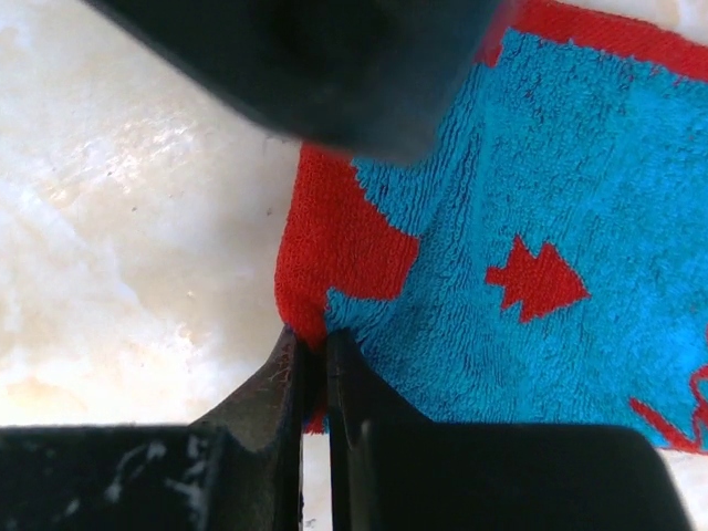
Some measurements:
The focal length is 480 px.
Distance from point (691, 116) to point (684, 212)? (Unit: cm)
about 2.9 cm

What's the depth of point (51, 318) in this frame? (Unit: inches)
about 5.4 in

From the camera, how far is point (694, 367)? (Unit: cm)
about 16.7 cm

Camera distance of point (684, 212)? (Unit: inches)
about 6.0 in

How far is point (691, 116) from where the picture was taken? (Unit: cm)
about 14.4 cm

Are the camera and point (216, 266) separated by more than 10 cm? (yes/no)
yes

